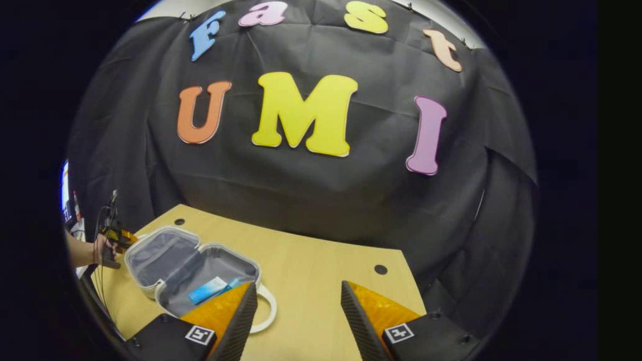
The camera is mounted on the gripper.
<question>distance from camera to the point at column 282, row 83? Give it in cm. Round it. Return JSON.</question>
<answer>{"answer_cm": 71}</answer>
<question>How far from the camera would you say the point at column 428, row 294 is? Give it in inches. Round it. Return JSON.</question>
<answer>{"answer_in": 37}</answer>
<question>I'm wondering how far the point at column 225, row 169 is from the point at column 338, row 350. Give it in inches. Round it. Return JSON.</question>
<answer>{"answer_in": 33}</answer>
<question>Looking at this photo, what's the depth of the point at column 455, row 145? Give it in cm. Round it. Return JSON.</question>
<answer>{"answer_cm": 72}</answer>
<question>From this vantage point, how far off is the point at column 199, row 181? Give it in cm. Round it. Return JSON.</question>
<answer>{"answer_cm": 83}</answer>
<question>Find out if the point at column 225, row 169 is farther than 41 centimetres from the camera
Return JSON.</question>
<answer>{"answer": true}</answer>
